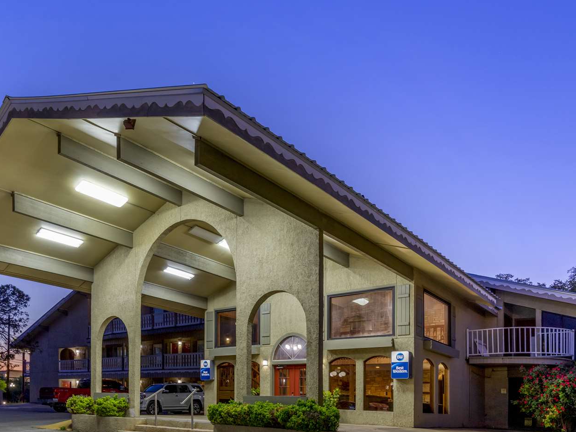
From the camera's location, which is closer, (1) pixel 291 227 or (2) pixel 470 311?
(1) pixel 291 227

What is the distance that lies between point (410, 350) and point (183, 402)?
8.43 meters

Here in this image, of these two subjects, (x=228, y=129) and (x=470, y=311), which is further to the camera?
(x=470, y=311)

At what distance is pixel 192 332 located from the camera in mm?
31487

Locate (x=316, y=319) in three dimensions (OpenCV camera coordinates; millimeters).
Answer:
(566, 2036, 12061)

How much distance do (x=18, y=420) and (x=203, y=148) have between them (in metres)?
15.0

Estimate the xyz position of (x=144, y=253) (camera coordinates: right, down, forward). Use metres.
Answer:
(-3.91, 1.02, 16.56)

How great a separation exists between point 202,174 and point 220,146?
318 centimetres

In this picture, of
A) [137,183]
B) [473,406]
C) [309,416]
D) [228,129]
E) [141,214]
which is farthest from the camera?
[473,406]

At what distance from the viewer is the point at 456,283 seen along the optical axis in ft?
57.9

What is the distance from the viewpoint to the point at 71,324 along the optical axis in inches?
1464

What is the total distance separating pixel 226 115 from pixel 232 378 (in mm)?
14721

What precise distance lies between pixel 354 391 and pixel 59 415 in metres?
12.3

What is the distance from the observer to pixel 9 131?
12.1 meters

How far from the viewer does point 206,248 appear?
18.5 metres

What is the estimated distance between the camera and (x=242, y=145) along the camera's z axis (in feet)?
33.1

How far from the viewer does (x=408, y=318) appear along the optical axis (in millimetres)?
16384

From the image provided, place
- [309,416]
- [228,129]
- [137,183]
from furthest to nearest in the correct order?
[137,183] > [309,416] > [228,129]

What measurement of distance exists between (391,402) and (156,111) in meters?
11.0

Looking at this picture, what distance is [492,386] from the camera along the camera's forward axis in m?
20.4

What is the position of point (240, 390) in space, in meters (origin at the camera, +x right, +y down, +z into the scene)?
(-1.02, 3.73, 13.05)

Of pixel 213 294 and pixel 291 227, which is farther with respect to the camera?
pixel 213 294

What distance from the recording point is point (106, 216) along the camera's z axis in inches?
630
